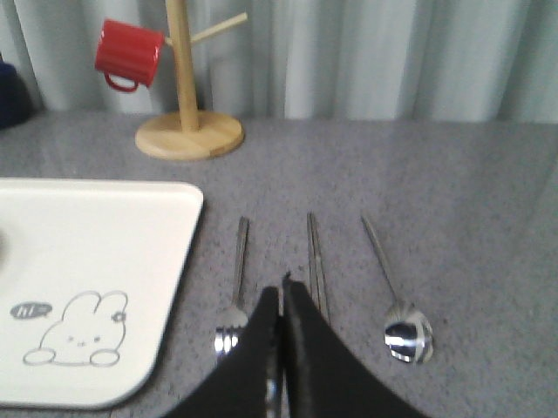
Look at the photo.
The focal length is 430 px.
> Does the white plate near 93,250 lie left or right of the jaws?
Left
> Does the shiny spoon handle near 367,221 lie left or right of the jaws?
Right
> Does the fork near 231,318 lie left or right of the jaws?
Left
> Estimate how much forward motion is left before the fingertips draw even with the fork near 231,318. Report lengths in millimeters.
183 millimeters
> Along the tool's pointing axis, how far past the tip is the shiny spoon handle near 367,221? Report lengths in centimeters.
31.4 centimeters
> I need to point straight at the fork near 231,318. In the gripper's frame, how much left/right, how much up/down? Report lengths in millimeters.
Left: 39 millimeters / down: 134 millimeters
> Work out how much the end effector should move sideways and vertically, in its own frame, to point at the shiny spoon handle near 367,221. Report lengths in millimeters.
Right: 90 millimeters / down: 109 millimeters
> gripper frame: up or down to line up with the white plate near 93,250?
Down
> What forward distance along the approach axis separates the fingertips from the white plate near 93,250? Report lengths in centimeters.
26.5 centimeters
